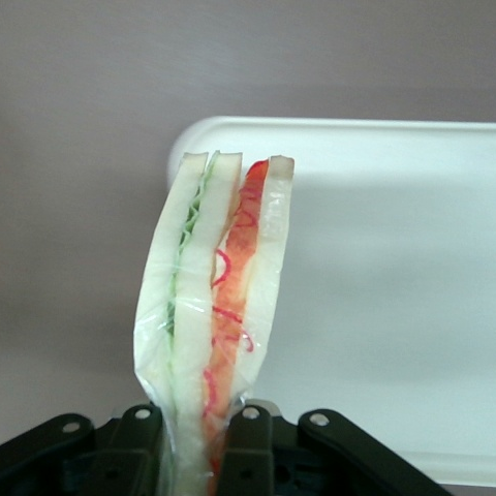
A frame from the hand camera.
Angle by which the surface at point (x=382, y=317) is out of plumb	90 degrees
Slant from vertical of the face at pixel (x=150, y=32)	90 degrees
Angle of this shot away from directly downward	16 degrees
